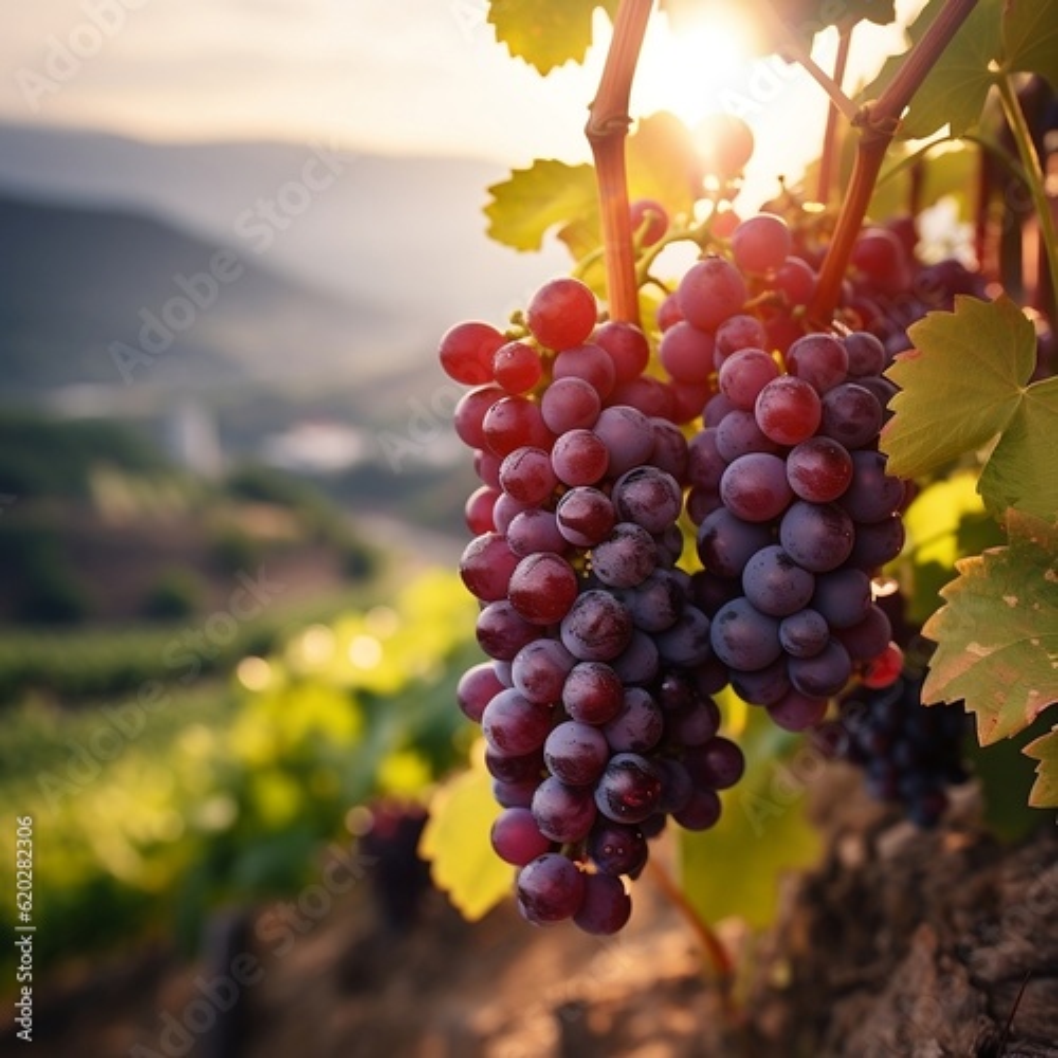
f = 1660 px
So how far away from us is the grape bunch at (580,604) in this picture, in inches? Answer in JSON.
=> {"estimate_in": 16.5}
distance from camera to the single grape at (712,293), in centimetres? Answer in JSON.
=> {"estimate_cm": 44.7}
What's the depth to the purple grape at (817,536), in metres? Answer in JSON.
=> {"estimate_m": 0.420}
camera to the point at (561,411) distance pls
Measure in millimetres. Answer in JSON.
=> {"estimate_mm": 428}
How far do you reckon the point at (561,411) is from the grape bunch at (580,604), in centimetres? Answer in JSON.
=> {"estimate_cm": 5.0}
